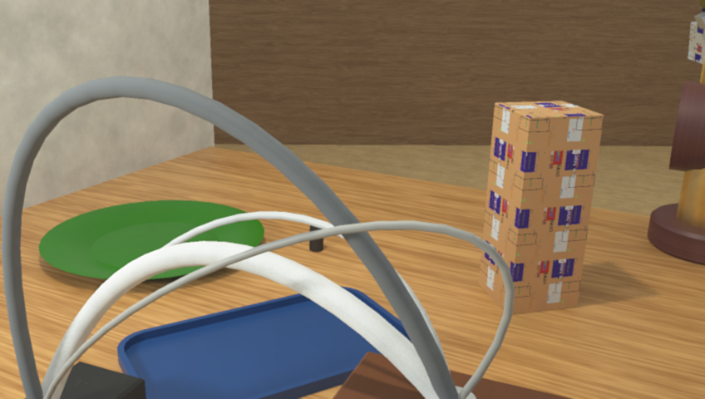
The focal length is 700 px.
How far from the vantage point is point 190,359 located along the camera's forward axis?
0.579 m

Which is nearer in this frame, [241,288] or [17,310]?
[17,310]

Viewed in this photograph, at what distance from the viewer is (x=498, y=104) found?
67.0 centimetres

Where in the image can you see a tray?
[250,352]

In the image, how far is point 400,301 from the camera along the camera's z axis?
29.2 cm

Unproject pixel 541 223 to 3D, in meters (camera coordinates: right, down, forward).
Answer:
(0.176, 0.022, 0.650)

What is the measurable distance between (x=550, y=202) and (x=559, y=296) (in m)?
0.101

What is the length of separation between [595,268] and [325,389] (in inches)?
15.15

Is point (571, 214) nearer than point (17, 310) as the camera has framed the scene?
No

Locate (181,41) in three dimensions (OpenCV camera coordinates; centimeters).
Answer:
(-28.2, -26.2, 115.4)

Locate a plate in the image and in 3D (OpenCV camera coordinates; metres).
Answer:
(139,235), at (-0.255, 0.043, 0.836)

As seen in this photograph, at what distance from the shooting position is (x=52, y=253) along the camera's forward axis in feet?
2.476

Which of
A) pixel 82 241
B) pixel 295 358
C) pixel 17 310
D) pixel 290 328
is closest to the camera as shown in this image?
pixel 17 310

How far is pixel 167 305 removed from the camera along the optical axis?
2.218ft

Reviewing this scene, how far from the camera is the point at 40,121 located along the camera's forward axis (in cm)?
33.0

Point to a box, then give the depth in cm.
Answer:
[539,201], 64.3 cm

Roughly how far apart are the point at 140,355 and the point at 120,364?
21 mm

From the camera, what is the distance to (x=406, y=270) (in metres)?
0.768

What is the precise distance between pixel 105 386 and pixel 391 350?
240 mm

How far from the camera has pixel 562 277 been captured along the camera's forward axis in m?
0.676
